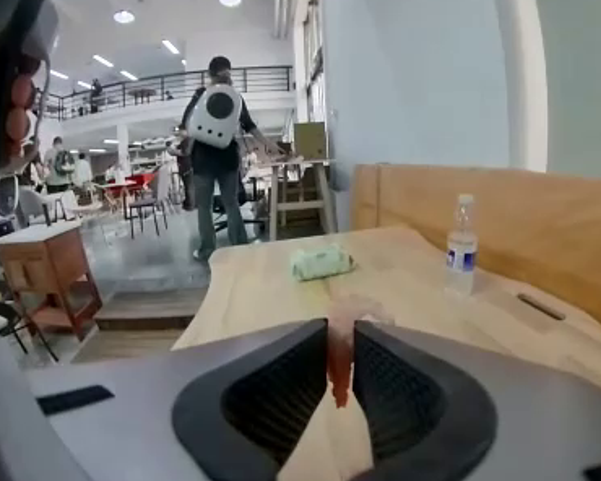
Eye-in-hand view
Quick one: depth of the spot at pixel (164, 59) (mm)?
5562 mm.

From the camera, how far is the spot at pixel (392, 106) (mm)?
1112 mm.

Can you tell how far the packet is from the camera (mm)?
670 mm.

